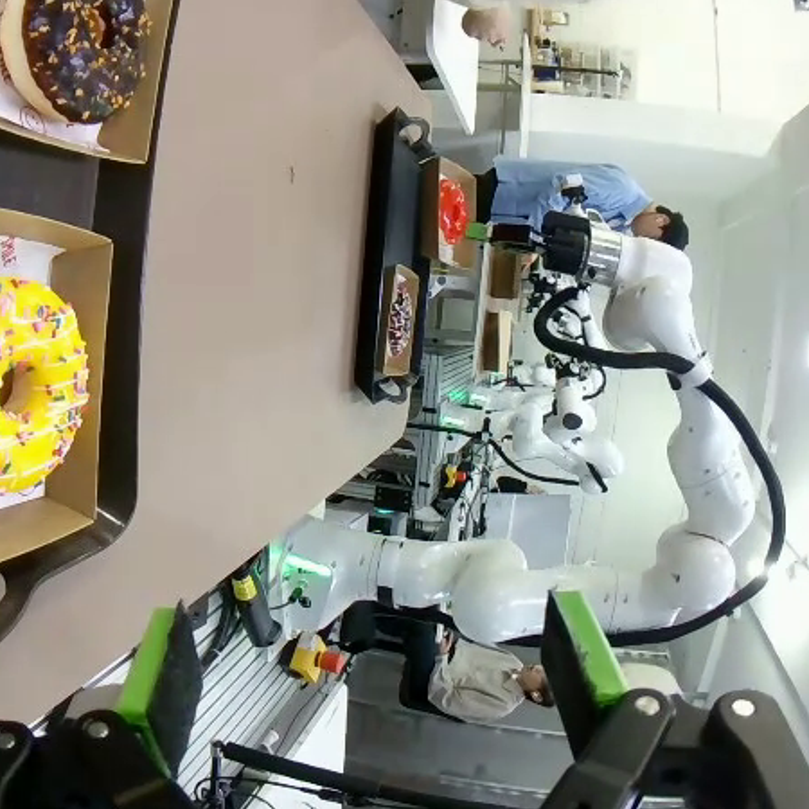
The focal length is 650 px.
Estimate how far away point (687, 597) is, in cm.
84.6
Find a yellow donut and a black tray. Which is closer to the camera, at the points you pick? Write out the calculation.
Yellow donut: pixel (4, 326), depth: about 23.1 cm
Black tray: pixel (394, 164), depth: about 82.8 cm
Comparison: 23.1 < 82.8
Closer: yellow donut
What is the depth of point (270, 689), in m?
1.038
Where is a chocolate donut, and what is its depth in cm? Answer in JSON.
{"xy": [76, 20], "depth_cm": 22.8}
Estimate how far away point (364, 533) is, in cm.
107.1
